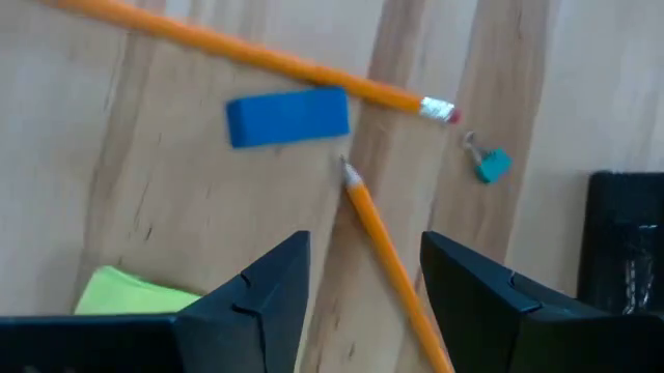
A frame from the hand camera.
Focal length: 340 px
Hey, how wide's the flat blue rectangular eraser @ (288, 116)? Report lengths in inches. 0.8in.
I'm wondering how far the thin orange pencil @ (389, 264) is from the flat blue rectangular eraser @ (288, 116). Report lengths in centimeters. 7.7cm.
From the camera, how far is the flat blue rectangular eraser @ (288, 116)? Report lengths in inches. 5.4in.
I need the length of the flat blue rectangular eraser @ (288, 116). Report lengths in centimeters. 5.0cm.
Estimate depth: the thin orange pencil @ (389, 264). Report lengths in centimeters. 15.0cm.
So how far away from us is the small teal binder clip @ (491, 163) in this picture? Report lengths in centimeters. 15.9cm.
